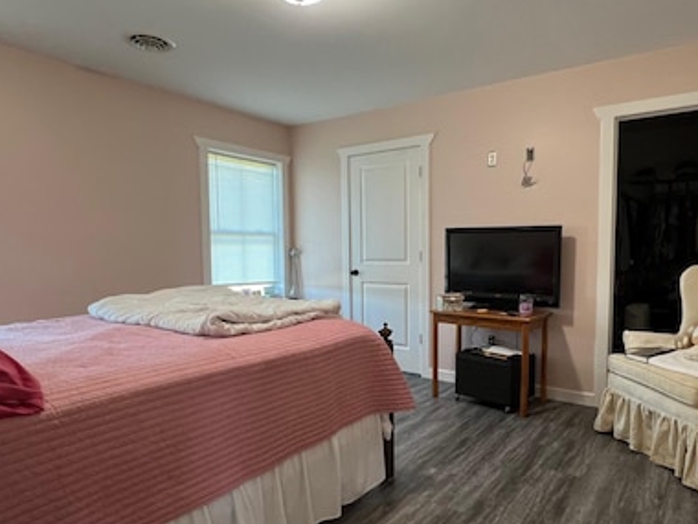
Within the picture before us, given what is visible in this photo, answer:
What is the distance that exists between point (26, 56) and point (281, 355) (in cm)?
276

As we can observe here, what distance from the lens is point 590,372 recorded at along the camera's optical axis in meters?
3.21

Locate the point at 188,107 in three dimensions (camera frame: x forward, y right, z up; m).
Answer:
(4.12, -1.30, 1.26)

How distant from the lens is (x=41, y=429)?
119cm

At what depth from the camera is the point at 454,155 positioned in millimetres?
3860

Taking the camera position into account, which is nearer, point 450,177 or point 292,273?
point 450,177

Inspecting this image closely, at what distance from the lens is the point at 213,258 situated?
173 inches

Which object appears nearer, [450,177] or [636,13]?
[636,13]

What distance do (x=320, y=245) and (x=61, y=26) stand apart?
2.65m

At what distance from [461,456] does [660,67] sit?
274cm

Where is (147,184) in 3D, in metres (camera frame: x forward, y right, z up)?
(3.86, -1.53, 0.58)

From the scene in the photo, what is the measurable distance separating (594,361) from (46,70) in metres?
4.16

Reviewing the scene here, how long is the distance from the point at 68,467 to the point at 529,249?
3.02 m

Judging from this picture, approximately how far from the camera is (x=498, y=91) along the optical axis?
3.62 meters

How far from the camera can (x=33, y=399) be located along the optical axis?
1222 millimetres

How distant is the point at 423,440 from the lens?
279 cm

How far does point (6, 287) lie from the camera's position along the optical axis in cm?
312

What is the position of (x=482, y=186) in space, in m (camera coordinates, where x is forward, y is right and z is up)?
(3.73, 1.09, 0.59)

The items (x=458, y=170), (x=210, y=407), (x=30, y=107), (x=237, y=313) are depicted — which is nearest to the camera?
(x=210, y=407)

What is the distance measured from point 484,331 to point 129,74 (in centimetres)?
330

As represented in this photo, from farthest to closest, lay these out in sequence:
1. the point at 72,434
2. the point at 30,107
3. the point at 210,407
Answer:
1. the point at 30,107
2. the point at 210,407
3. the point at 72,434

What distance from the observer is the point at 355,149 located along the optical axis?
14.6 feet

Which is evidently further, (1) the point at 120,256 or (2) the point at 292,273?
(2) the point at 292,273
